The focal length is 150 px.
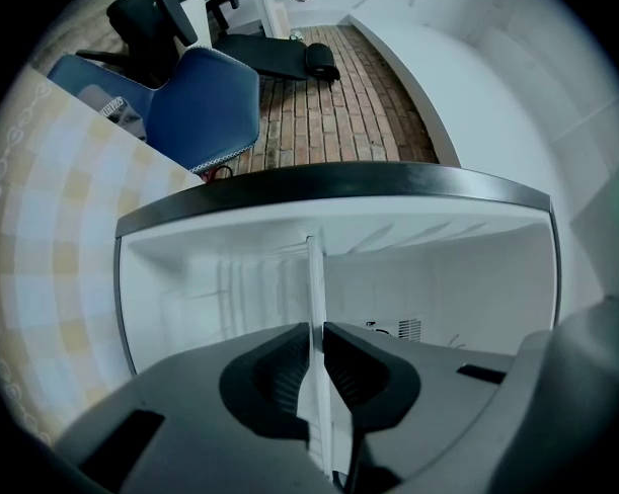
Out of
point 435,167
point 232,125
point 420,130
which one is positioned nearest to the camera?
point 435,167

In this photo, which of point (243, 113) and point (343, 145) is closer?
point (243, 113)

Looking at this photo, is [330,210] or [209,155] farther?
[209,155]

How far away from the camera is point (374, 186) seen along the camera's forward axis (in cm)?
6.8

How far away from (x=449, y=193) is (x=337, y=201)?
64 mm

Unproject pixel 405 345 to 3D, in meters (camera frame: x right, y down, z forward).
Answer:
(0.050, 0.052, 0.063)

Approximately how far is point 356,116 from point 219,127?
1.839ft

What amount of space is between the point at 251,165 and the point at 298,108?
361 mm

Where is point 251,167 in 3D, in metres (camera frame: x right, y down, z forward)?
(-0.235, -0.321, 0.559)

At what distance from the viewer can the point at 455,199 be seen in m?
0.063

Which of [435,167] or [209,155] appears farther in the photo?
[209,155]

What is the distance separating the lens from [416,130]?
0.496m

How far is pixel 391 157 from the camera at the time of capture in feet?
1.639

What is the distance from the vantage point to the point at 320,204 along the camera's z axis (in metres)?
0.071

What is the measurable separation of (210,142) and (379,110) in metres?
0.714

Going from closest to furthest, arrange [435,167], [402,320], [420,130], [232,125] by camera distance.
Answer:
[435,167] < [402,320] < [232,125] < [420,130]

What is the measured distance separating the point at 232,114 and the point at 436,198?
1.566 feet

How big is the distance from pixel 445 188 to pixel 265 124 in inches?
31.01

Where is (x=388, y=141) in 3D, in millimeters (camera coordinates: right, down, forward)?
(320, -436, 507)

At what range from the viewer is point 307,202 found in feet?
0.234

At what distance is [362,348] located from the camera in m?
0.065

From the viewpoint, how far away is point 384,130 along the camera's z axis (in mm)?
513

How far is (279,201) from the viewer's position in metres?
0.073
